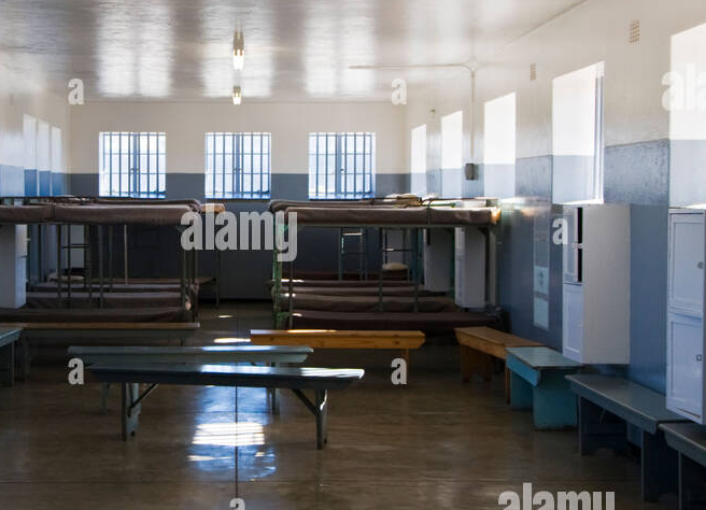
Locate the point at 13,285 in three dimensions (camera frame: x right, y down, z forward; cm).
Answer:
(-358, 32, 1220)

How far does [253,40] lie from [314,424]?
4.36 m

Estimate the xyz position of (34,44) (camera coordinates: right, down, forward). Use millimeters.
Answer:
(-3217, -2135, 11768)

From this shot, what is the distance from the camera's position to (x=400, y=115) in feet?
65.2

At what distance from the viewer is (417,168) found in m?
18.6

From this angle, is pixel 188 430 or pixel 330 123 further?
pixel 330 123

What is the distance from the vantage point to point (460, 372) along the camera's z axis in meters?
12.0

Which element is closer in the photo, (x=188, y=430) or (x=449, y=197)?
(x=188, y=430)

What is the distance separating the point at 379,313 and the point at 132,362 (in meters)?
3.82

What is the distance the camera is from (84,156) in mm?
19084

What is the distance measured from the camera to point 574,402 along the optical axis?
910 cm

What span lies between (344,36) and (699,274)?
19.1ft

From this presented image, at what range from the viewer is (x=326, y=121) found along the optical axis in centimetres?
1967

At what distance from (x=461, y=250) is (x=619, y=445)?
15.6 feet

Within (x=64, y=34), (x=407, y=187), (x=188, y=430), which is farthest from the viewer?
(x=407, y=187)

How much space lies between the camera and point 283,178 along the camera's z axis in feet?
64.5

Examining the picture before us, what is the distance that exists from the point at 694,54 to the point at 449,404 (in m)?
3.81

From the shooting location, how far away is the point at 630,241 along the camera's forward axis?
842 centimetres

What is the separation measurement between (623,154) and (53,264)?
10378 millimetres

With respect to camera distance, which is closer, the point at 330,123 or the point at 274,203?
the point at 274,203

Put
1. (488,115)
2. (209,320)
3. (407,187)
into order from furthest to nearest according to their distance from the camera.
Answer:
(407,187), (209,320), (488,115)

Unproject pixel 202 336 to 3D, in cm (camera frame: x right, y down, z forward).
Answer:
(-177, 96, 1380)

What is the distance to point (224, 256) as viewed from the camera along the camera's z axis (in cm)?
1928
